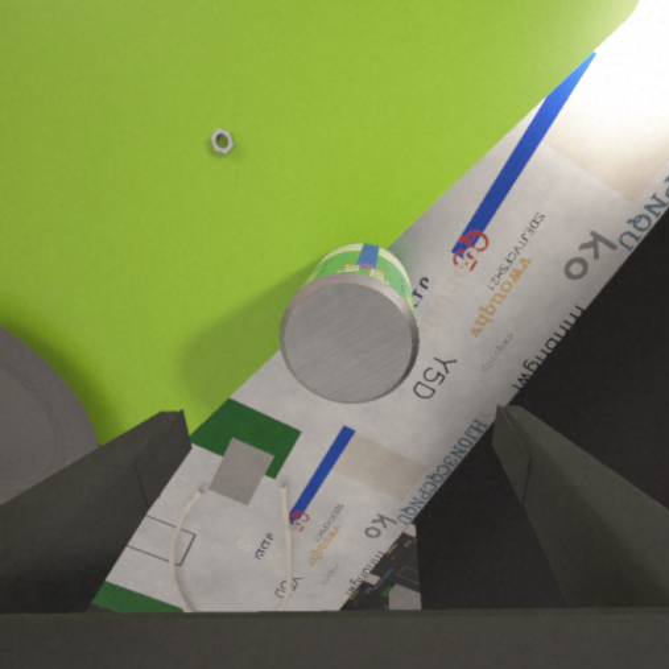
Prompt: Which horizontal and vertical shift centers the end effector on the nut seen at <217, 143> (inches)? Just the number. Positive means right and down.
Response: (-3.6, -3.7)

Prompt: Which horizontal and vertical shift centers the end effector on the point at <504, 44> (inches)? Just the number. Use signs: + is right and down.
Response: (3.5, -5.7)

Prompt: Which horizontal and vertical shift centers the end effector on the point at <488, 106> (inches)? Just the number. Count right and down as positive.
Response: (3.3, -4.5)

Prompt: What is the remaining forward travel for the fingers to reach the can seen at <351, 326> (inches)? Just the number.
Response: 3.5

Prompt: the depth at the nut seen at <217, 143> (inches)? Just the number.
Response: 10.3

